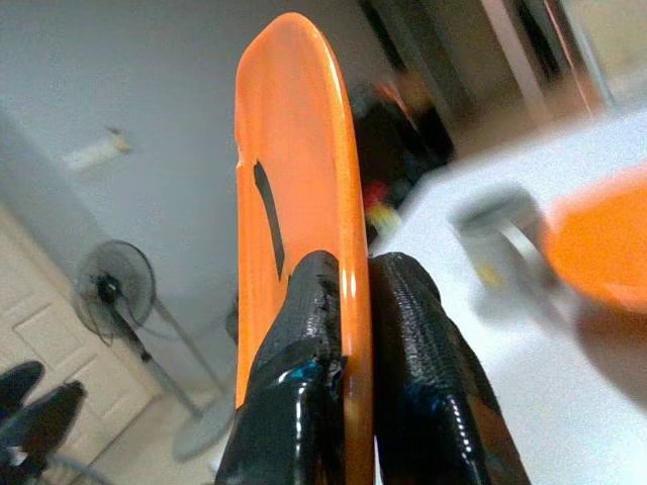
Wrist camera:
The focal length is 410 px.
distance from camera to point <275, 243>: 18 centimetres
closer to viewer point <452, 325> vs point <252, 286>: Point <452, 325>
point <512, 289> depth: 41 centimetres
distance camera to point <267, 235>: 19 centimetres
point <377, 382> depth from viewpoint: 7 centimetres
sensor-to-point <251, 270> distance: 21 centimetres
